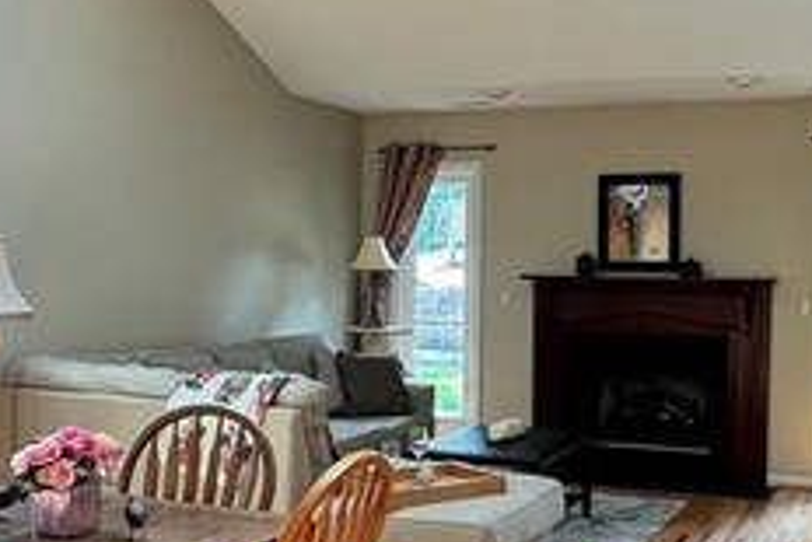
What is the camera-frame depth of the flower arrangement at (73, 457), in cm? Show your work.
Opposite edges: (10, 468), (121, 446)
Real span across the view: about 24.8 cm
Apparent span = sqrt((121 - 10)^2 + (468 - 446)^2) = 113 px
Focal length: about 1160 px
Depth = focal length * real span / apparent span = 1160 * 24.8 / 113 = 254.6 cm
